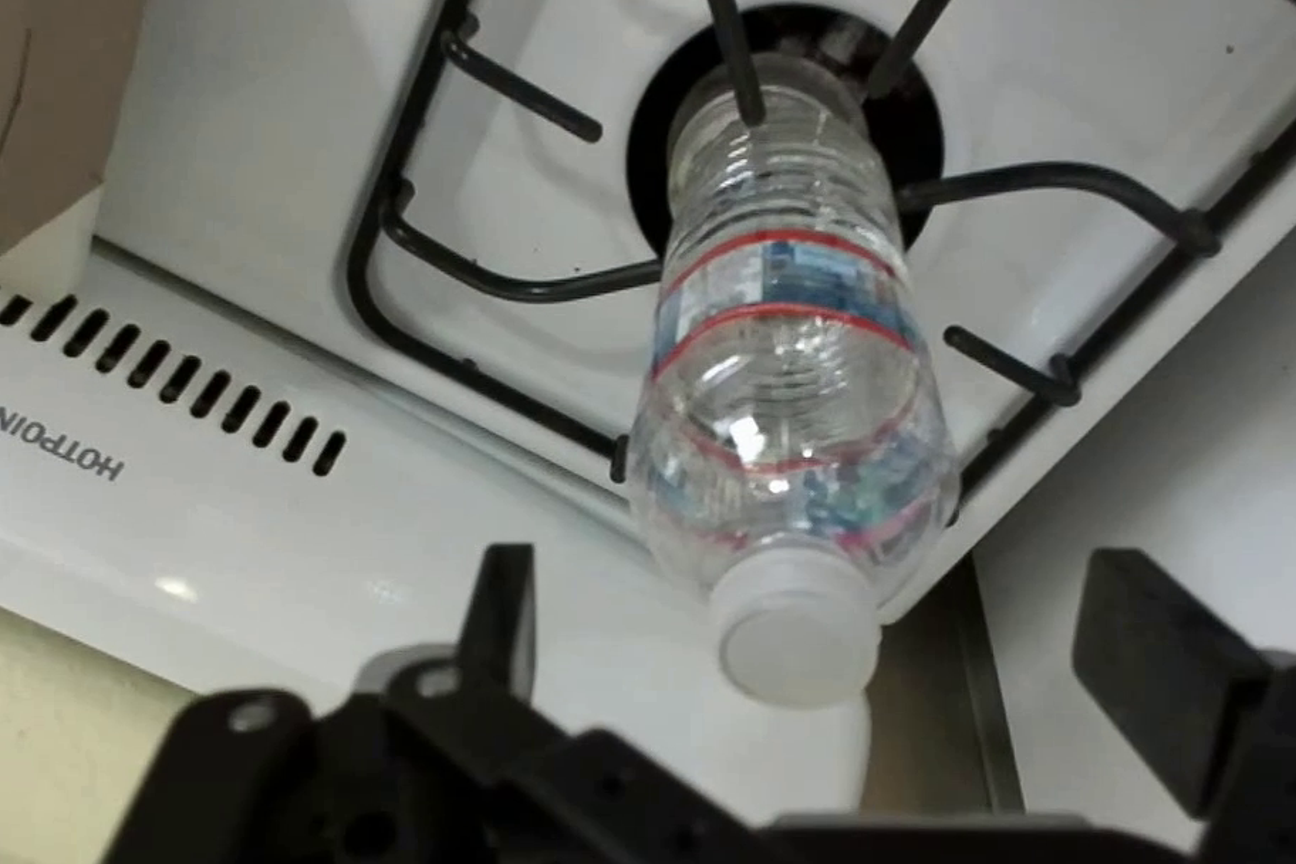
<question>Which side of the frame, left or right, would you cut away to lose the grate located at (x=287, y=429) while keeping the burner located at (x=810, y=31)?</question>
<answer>left</answer>
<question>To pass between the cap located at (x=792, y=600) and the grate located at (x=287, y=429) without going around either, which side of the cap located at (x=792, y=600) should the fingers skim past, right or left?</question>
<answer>left</answer>
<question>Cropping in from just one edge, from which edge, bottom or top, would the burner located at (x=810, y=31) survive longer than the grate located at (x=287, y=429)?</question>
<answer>bottom</answer>
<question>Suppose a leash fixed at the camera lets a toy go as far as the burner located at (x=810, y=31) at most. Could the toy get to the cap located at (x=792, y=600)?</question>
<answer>yes</answer>
